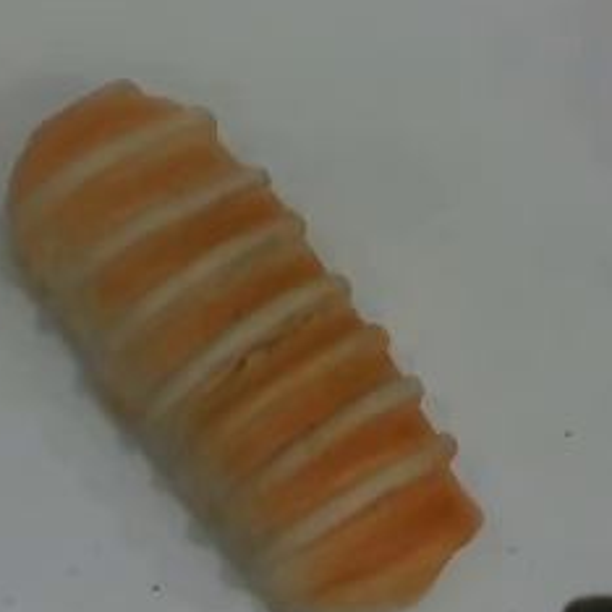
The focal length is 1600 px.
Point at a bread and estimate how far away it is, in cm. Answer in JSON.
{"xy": [215, 330], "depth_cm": 30.5}
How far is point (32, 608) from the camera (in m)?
0.321
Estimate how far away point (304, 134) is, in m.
0.370
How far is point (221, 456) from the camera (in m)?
0.307
